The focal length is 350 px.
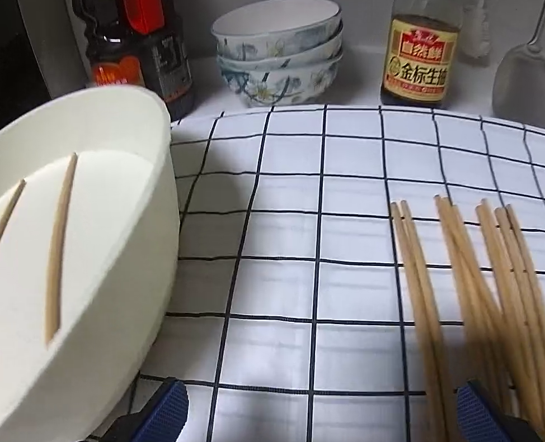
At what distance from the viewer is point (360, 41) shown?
0.35m

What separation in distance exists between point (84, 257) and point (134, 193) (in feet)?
0.19

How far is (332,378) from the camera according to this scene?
0.15 metres

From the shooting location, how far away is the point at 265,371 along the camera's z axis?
0.16m

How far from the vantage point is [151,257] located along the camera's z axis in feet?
0.47

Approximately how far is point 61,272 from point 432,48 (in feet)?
1.08

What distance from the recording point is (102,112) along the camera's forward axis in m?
0.25

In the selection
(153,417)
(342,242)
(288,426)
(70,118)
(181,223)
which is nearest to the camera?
(153,417)

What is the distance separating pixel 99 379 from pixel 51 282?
0.317 ft

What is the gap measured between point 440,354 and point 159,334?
15.3 centimetres

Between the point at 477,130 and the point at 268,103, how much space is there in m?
0.19

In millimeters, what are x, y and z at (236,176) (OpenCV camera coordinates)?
(-27, -34, 258)

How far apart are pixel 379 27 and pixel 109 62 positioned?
0.28 meters

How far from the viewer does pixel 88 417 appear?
117 millimetres

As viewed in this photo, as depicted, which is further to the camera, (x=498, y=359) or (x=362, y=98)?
(x=362, y=98)

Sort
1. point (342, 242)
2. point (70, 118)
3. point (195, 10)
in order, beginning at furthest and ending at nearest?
point (195, 10)
point (70, 118)
point (342, 242)

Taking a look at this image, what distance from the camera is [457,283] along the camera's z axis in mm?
178

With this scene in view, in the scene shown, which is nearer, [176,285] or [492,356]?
[492,356]

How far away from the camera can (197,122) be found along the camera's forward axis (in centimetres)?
30.5

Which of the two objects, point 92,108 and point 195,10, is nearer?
point 92,108

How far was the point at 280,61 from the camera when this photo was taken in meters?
0.26

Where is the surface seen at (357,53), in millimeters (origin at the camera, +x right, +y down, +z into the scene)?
(88, -196, 353)

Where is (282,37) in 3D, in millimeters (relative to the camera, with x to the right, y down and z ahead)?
(3, -145, 243)
